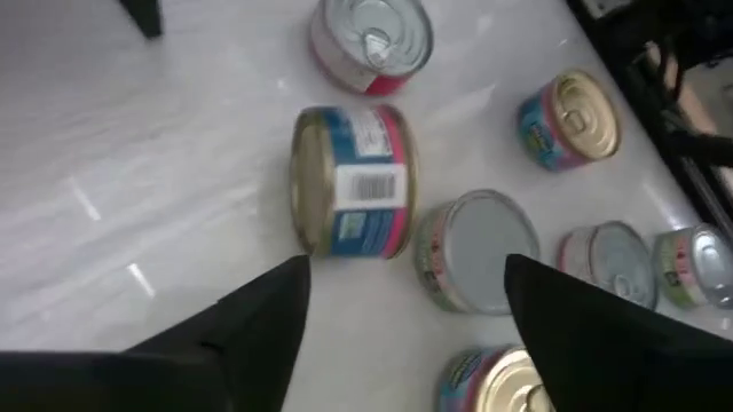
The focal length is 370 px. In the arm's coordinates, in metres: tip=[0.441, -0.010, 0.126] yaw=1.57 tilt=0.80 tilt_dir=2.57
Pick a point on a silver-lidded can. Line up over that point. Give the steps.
Silver-lidded can: pixel (693, 253)
Going straight down, the gripper lands at: (281, 299)
Error right in the image ≈ 0.392 m
Error up in the image ≈ 0.051 m
Image right, in the arm's axes = (cos(yaw), sin(yaw)) = (cos(1.57), sin(1.57)) = (0.001, 1.000)
Image up, in the arm's axes = (-sin(yaw), cos(yaw)) = (-1.000, 0.001)
Move = error right * image right + error up * image up = 0.392 * (0.001, 1.000) + 0.051 * (-1.000, 0.001) = (-0.051, 0.392) m
Goal = tip + move = (0.441, -0.010) + (-0.051, 0.392) = (0.390, 0.382) m
Length of the move = sqrt((-0.051)^2 + 0.392^2) = 0.395 m
Lined up before the move (within 0.02 m)? 0.395 >= 0.02, so no
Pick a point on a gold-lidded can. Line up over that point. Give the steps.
Gold-lidded can: pixel (355, 155)
Going straight down, the gripper lands at: (281, 299)
Error right in the image ≈ 0.004 m
Error up in the image ≈ 0.057 m
Image right, in the arm's axes = (cos(yaw), sin(yaw)) = (cos(1.57), sin(1.57)) = (0.001, 1.000)
Image up, in the arm's axes = (-sin(yaw), cos(yaw)) = (-1.000, 0.001)
Move = error right * image right + error up * image up = 0.004 * (0.001, 1.000) + 0.057 * (-1.000, 0.001) = (-0.057, 0.004) m
Goal = tip + move = (0.441, -0.010) + (-0.057, 0.004) = (0.384, -0.006) m
Length of the move = sqrt((-0.057)^2 + 0.004^2) = 0.057 m
Lined up before the move (within 0.02 m)? 0.057 >= 0.02, so no
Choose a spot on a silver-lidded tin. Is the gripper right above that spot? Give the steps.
Silver-lidded tin: pixel (604, 258)
Going straight down, the gripper lands at: (281, 299)
Error right in the image ≈ 0.253 m
Error up in the image ≈ 0.037 m
Image right, in the arm's axes = (cos(yaw), sin(yaw)) = (cos(1.57), sin(1.57)) = (0.001, 1.000)
Image up, in the arm's axes = (-sin(yaw), cos(yaw)) = (-1.000, 0.001)
Move = error right * image right + error up * image up = 0.253 * (0.001, 1.000) + 0.037 * (-1.000, 0.001) = (-0.037, 0.253) m
Goal = tip + move = (0.441, -0.010) + (-0.037, 0.253) = (0.404, 0.243) m
Length of the move = sqrt((-0.037)^2 + 0.253^2) = 0.256 m
Lined up (within 0.02 m)? 0.256 >= 0.02, so no
